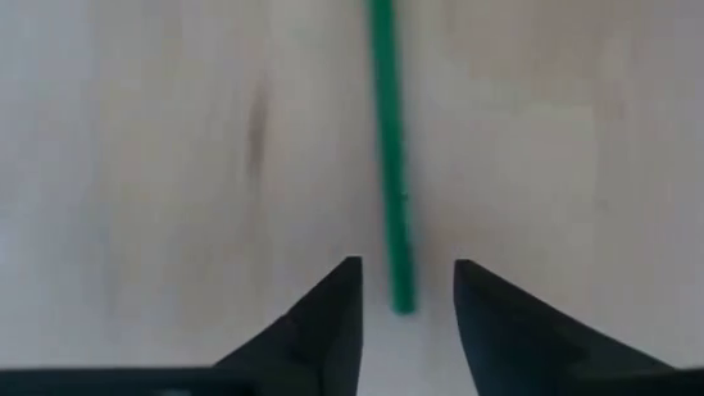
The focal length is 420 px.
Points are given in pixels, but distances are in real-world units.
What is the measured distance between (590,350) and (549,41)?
0.088 m

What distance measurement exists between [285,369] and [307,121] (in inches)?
2.97

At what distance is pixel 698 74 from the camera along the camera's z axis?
0.116 m

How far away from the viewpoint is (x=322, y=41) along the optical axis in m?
0.114

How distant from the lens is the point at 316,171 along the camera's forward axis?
116mm

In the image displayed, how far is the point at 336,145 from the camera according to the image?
11.6 cm

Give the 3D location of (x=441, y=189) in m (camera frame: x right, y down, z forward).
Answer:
(0.025, -0.002, 0.117)

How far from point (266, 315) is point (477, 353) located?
2.35 inches

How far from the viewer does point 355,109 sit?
115 millimetres

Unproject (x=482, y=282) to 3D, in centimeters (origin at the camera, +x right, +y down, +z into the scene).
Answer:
(2.8, 1.8, 8.8)

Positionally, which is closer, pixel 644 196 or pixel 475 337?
pixel 475 337

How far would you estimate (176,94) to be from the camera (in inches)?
4.51

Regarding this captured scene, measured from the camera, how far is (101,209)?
11.6cm

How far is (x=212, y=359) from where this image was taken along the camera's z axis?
0.389ft

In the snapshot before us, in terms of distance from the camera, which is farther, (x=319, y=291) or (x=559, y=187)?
(x=559, y=187)

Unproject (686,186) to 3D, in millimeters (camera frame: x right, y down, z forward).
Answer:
(98, -3, 118)

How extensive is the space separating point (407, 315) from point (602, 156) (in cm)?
7.2

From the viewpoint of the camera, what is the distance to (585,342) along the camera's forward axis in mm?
62

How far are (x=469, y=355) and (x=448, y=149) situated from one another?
0.180 feet

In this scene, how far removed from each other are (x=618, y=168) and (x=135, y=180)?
13.6 centimetres

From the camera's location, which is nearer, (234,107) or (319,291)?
(319,291)
